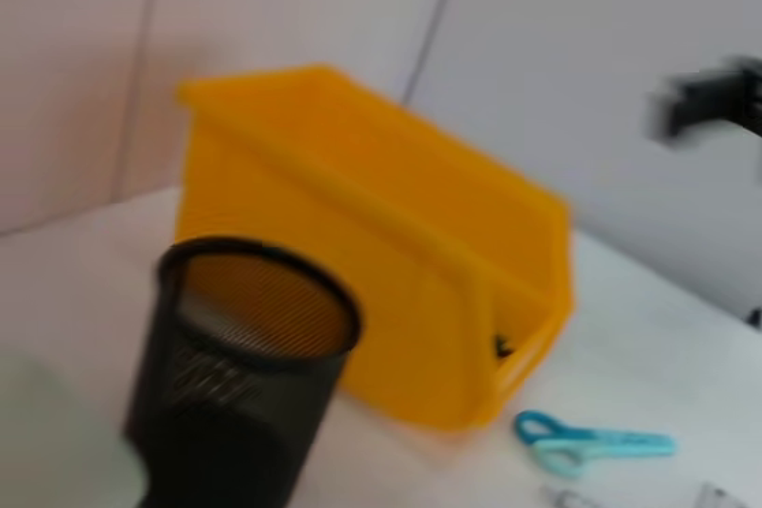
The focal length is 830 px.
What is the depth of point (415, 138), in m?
0.507
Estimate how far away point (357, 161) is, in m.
0.526
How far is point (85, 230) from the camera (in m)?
0.494
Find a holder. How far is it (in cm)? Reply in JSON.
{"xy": [239, 381], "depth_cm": 30.3}
